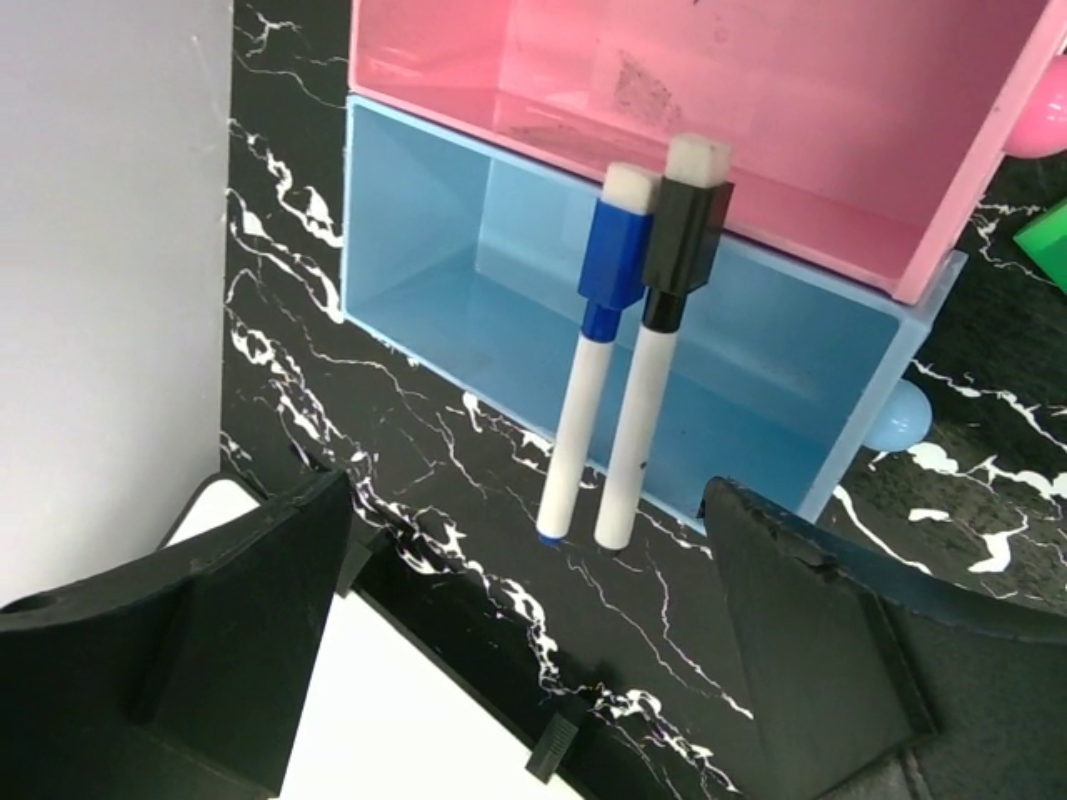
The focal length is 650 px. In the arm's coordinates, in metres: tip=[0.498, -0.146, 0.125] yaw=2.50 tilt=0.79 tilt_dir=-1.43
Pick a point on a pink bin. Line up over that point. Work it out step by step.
Pink bin: at (869, 115)
Where the gripper would land: (687, 393)
Error right in the image ≈ 0.040 m
Error up in the image ≈ 0.085 m
Image right, in the arm's axes = (cos(yaw), sin(yaw)) = (cos(2.50), sin(2.50)) = (-0.801, 0.598)
Image up, in the arm's axes = (-sin(yaw), cos(yaw)) = (-0.598, -0.801)
Move = error right × image right + error up × image up = 0.040 × (-0.801, 0.598) + 0.085 × (-0.598, -0.801) = (-0.083, -0.044) m
New position = tip + move = (0.498, -0.146) + (-0.083, -0.044) = (0.415, -0.190) m
Length of the move = √((-0.083)² + (-0.044)²) = 0.094 m
Lined up before the move (within 0.02 m)? 0.094 ≥ 0.02, so no
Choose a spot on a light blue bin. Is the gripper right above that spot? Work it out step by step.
Light blue bin: at (464, 232)
Where the gripper would land: (687, 393)
Error right in the image ≈ -0.101 m
Error up in the image ≈ 0.046 m
Image right, in the arm's axes = (cos(yaw), sin(yaw)) = (cos(2.50), sin(2.50)) = (-0.801, 0.598)
Image up, in the arm's axes = (-sin(yaw), cos(yaw)) = (-0.598, -0.801)
Move = error right × image right + error up × image up = -0.101 × (-0.801, 0.598) + 0.046 × (-0.598, -0.801) = (0.053, -0.097) m
New position = tip + move = (0.498, -0.146) + (0.053, -0.097) = (0.551, -0.243) m
Length of the move = √(0.053² + (-0.097)²) = 0.111 m
Lined up (within 0.02 m)? 0.111 ≥ 0.02, so no
